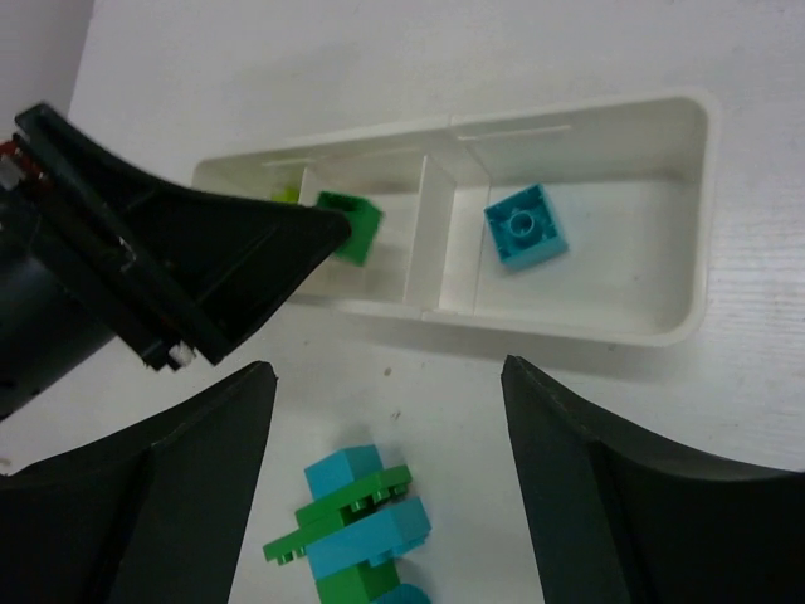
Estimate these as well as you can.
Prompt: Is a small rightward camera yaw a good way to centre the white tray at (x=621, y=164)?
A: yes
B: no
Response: A

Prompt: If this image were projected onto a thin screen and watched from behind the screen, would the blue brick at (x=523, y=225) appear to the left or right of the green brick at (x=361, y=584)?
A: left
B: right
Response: A

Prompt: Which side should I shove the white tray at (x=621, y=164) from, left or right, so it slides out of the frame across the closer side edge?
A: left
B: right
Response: A

